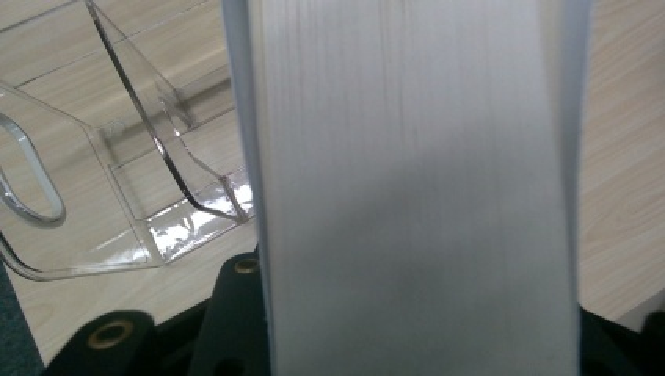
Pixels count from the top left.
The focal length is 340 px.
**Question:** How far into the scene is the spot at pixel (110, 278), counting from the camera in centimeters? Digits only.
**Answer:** 29.5

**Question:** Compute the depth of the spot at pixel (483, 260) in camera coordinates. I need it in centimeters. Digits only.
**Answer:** 5.8

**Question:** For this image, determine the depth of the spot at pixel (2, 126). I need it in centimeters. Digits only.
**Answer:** 20.9

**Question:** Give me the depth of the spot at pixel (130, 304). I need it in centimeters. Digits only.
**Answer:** 29.3

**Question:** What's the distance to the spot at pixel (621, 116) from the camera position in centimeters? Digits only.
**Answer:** 34.0

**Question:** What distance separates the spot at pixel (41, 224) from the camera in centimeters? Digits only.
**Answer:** 18.5

